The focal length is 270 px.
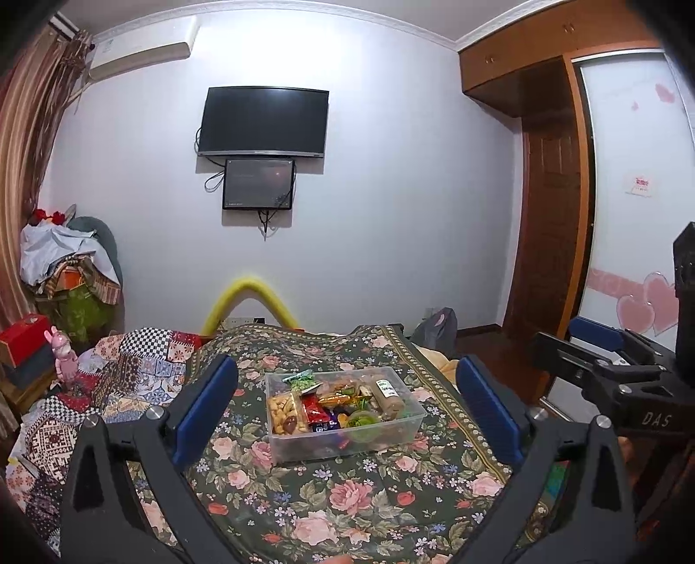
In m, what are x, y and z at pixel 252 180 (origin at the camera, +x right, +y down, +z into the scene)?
(-0.519, -0.542, 1.308)

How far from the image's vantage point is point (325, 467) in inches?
13.26

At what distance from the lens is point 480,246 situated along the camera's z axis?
6.455ft

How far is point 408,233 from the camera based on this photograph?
1748mm

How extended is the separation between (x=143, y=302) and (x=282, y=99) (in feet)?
4.925

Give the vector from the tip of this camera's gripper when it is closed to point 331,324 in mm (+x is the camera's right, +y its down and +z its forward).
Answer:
(-112, 259, 1623)

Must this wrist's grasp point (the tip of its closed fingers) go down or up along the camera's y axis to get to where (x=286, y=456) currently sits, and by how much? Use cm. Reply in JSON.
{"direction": "down", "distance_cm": 23.3}

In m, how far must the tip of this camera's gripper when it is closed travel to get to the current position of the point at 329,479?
0.317

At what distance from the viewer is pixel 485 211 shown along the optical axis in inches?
74.87

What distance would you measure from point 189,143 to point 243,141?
355 millimetres

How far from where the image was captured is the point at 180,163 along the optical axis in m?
1.221

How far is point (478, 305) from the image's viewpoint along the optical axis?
6.998ft

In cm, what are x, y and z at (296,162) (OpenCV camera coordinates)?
(-30.3, -68.7, 142.4)

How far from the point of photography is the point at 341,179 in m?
1.527

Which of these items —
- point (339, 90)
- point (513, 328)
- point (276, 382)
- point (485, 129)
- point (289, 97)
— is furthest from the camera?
point (513, 328)

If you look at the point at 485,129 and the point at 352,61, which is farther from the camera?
the point at 485,129

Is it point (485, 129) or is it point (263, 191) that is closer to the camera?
point (263, 191)

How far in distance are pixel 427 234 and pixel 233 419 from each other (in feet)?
5.522

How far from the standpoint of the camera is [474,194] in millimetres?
1829

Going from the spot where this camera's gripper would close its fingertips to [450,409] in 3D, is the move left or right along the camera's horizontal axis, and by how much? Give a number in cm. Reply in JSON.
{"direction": "right", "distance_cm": 21.3}

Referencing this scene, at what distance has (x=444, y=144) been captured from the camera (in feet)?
5.429

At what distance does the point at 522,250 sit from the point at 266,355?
2193 mm

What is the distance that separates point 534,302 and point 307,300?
1.807m

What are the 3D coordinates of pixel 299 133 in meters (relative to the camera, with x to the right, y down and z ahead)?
(-0.273, -0.823, 1.322)

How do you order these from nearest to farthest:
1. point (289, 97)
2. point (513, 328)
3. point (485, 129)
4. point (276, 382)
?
point (276, 382)
point (289, 97)
point (485, 129)
point (513, 328)

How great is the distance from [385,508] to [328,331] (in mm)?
1507
